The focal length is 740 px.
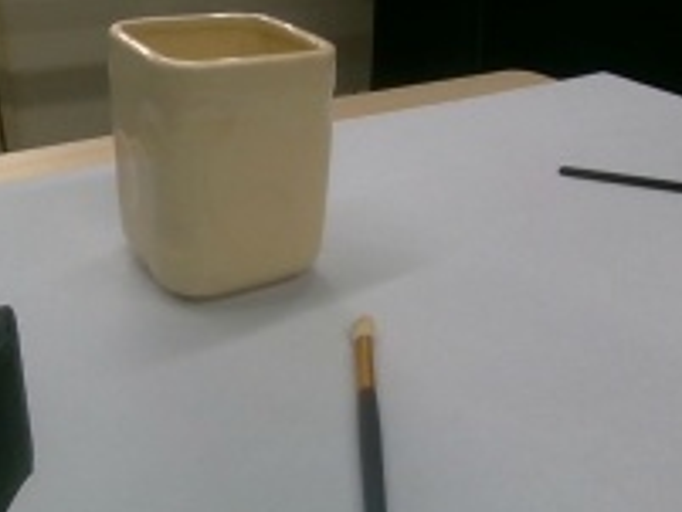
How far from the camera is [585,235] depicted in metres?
0.426

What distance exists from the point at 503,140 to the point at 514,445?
32.8 cm

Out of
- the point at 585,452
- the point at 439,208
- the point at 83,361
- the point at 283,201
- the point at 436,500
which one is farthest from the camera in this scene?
the point at 439,208

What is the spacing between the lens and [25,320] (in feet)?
1.022

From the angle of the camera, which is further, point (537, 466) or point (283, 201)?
point (283, 201)

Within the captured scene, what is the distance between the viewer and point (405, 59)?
5.079 feet

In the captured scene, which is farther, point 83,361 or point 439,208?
point 439,208

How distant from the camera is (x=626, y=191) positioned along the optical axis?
0.487 meters

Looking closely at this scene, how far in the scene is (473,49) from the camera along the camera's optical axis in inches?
63.43

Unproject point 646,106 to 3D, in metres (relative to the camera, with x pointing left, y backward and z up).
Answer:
(-0.261, -0.652, 0.128)

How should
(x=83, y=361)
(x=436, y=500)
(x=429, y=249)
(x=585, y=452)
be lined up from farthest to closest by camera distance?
(x=429, y=249) → (x=83, y=361) → (x=585, y=452) → (x=436, y=500)

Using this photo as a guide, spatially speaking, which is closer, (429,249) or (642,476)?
(642,476)

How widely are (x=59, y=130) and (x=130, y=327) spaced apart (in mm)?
1352

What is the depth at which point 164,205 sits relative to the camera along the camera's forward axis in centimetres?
30.8

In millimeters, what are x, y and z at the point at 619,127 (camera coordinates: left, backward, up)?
(-219, -599, 102)

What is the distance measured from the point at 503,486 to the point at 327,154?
6.30 inches

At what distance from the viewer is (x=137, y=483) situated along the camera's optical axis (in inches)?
9.32

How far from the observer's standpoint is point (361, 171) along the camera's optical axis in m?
0.486

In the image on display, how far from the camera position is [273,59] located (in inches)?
11.51

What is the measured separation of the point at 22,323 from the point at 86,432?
0.078 metres

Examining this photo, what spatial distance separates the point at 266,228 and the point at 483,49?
1370 millimetres

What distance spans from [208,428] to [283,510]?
0.046 meters

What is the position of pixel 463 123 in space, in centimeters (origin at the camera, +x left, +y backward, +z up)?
(-9.4, -58.1, 10.2)
